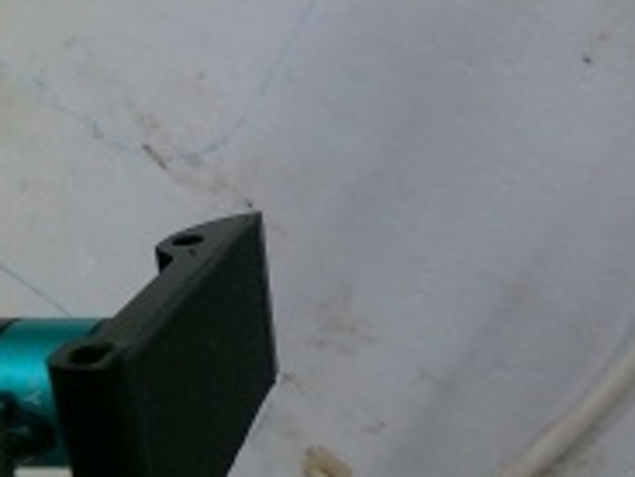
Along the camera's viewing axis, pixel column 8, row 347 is three inches out.
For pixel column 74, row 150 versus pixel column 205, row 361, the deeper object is pixel column 74, row 150.
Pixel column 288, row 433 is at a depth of nine inches.
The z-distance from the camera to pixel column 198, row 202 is nine inches.
